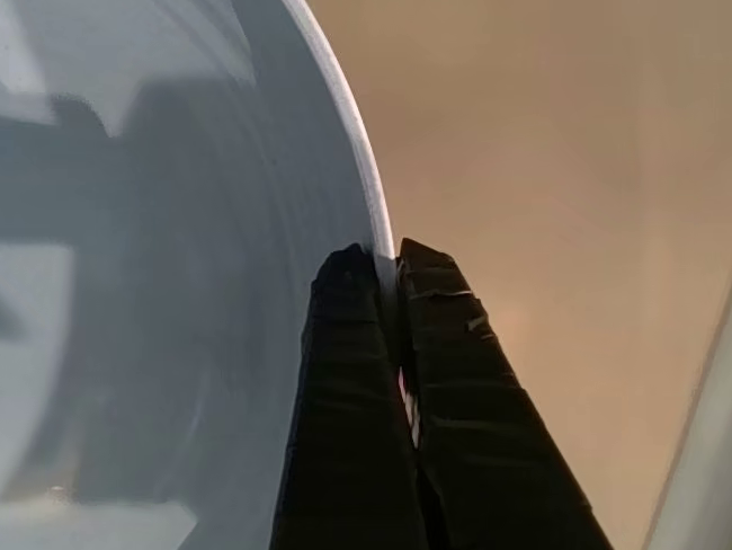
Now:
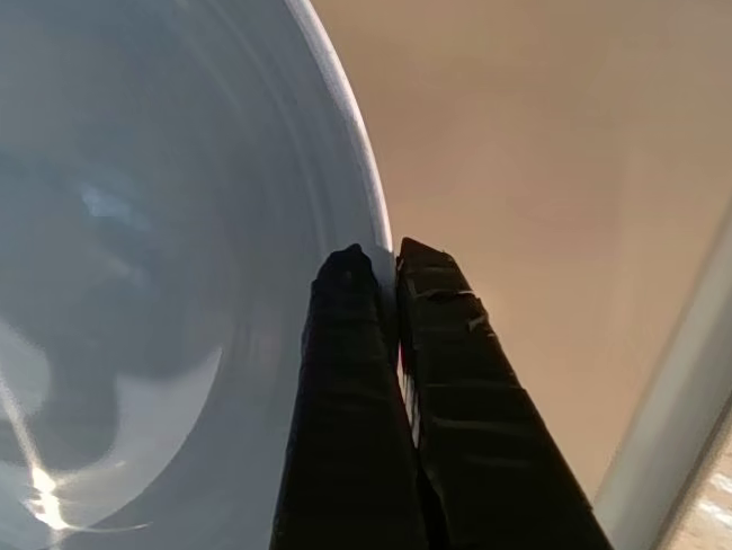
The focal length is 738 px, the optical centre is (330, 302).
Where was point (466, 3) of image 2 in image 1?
[471, 12]
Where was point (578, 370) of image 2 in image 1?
[618, 374]
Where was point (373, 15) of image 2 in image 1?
[383, 34]
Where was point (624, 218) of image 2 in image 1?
[649, 210]
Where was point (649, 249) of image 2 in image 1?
[679, 240]
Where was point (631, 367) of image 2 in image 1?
[673, 367]
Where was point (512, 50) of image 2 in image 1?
[520, 52]
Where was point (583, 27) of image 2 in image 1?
[588, 20]
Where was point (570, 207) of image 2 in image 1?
[593, 205]
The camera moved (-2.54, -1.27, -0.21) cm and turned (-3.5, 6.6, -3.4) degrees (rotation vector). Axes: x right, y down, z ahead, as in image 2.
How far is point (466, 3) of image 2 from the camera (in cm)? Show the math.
Match in image 1: (471, 12)
Lens distortion: small
Without the rotation = (471, 12) rotated by (3.5, -6.6, 3.4) degrees = (405, -29)
Disparity in x = 405 - 466 = -61 px
Pixels from centre = 405 - 330 = 75 px
Depth = (focal length * move right - pixels from centre * move ahead) / disparity = (738 * (-2.54) - 75 * (-0.21)) / (-61) = (-1874.52 - (-15.75)) / (-61) = -1858.77 / (-61) = 30.5 cm
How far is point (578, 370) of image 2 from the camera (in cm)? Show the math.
Match in image 1: (618, 374)
Lens distortion: small
Without the rotation = (618, 374) rotated by (3.5, -6.6, 3.4) degrees = (520, 341)
Disparity in x = 520 - 578 = -58 px
Pixels from centre = 520 - 330 = 190 px
Depth = (focal length * move right - pixels from centre * move ahead) / disparity = (738 * (-2.54) - 190 * (-0.21)) / (-58) = (-1874.52 - (-39.9)) / (-58) = -1834.62 / (-58) = 31.6 cm
